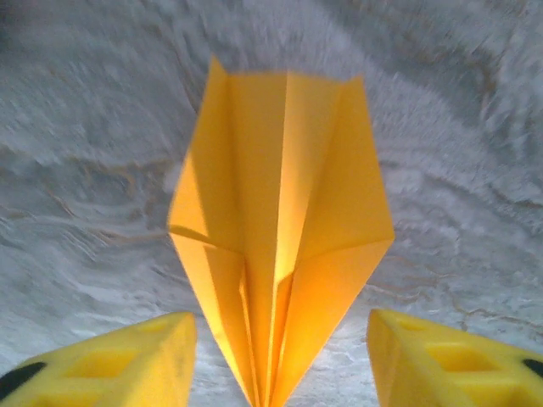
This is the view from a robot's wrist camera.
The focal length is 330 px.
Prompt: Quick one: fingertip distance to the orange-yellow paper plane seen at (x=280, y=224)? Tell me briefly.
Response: Estimated at 0.072 meters.

